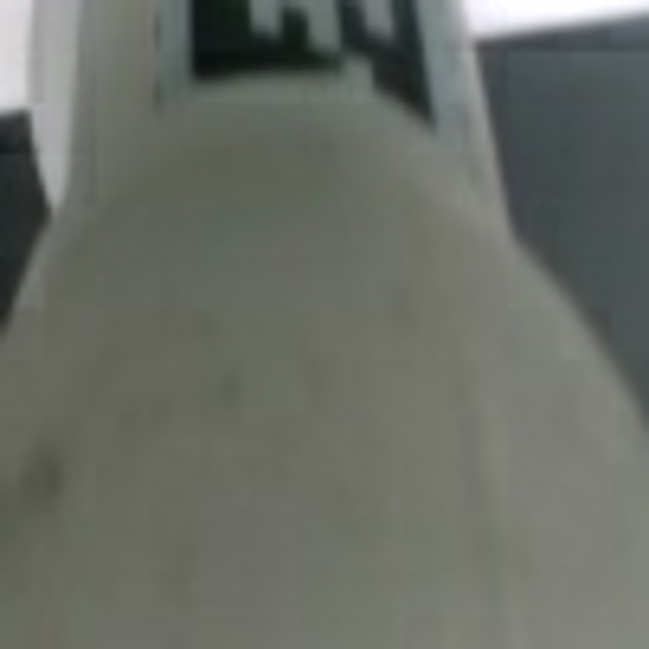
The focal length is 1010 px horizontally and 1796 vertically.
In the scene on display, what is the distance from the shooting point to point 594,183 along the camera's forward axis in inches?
12.57

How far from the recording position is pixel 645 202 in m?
0.325

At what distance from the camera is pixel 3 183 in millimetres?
293

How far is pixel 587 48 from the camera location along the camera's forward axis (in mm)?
300

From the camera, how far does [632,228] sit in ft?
1.076

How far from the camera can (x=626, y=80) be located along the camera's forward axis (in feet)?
1.006
